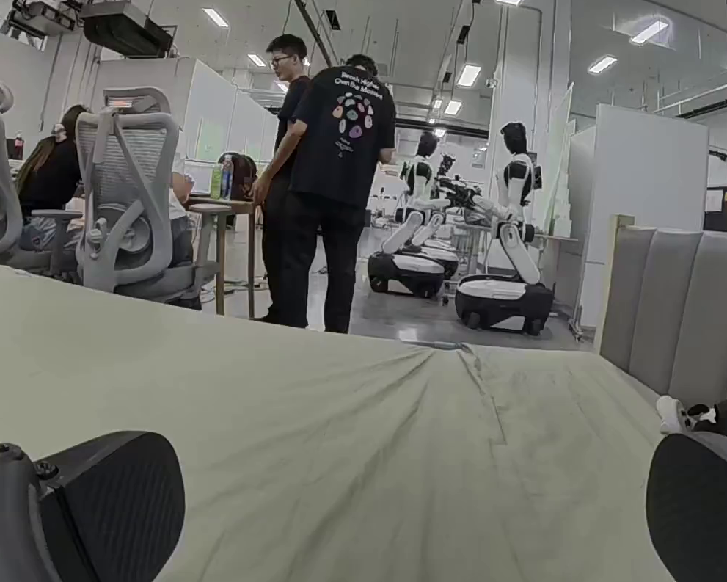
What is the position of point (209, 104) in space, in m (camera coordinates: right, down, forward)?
(-2.666, -2.999, 6.249)

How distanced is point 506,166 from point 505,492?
2.684m

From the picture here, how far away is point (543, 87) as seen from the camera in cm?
506.6

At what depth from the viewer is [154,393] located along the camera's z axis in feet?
1.987

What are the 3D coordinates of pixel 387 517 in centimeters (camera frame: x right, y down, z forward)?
(1.9, 24.5, 41.2)

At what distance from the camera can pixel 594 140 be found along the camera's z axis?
8.759ft

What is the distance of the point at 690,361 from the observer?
616 mm

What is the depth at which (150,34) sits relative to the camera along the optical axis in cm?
540.9

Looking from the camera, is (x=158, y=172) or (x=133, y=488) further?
(x=158, y=172)

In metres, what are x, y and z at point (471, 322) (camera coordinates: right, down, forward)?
(0.769, 0.237, 2.940)

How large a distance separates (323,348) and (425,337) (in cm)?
181.7

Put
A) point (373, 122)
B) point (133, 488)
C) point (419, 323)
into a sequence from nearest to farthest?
point (133, 488) < point (373, 122) < point (419, 323)

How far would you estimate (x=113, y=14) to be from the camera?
4627mm

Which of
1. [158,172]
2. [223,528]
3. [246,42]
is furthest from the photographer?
[246,42]

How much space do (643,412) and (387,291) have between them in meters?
3.215

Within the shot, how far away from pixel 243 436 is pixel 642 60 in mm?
7821

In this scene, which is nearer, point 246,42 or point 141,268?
point 141,268

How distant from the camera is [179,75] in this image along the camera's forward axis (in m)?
5.902

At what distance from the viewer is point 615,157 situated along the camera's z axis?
255.5 centimetres

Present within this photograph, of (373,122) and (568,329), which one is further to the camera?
(568,329)

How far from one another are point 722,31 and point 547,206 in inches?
240.80

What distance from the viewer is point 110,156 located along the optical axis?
4.170 ft

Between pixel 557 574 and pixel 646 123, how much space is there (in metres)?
3.215
